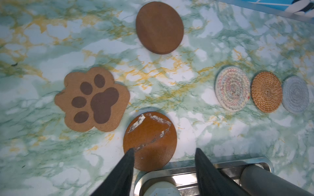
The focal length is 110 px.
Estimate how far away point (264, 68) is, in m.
0.32
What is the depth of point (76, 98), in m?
0.20
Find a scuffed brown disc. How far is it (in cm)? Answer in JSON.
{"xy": [150, 141], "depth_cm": 22.3}
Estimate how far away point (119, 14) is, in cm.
23.8
